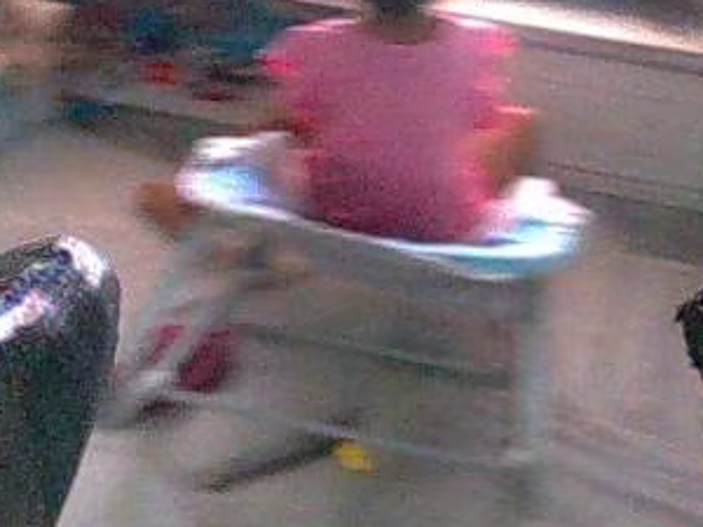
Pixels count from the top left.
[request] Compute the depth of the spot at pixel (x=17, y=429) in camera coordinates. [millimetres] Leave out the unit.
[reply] 76
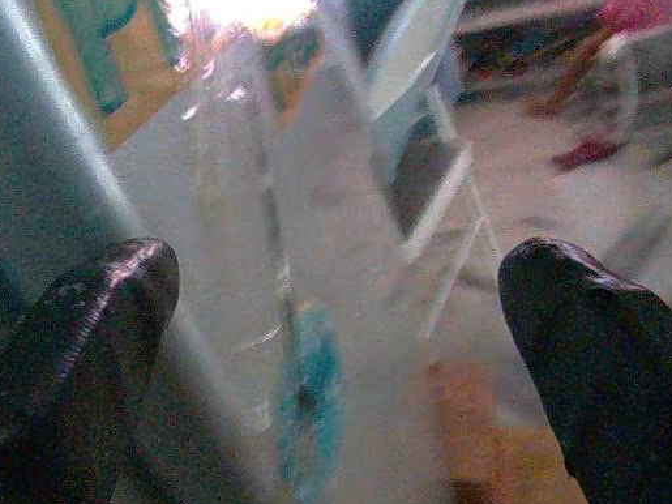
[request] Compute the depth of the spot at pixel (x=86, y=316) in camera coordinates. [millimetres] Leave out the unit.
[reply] 68
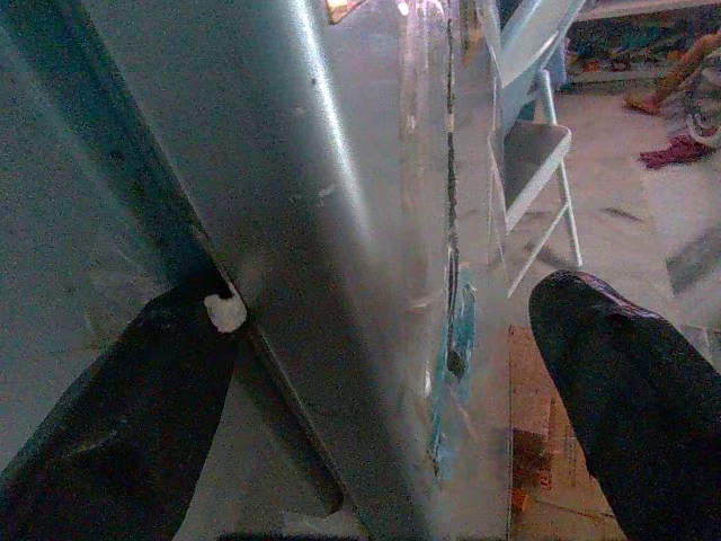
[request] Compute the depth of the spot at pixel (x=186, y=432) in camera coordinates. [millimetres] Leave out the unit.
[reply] 72
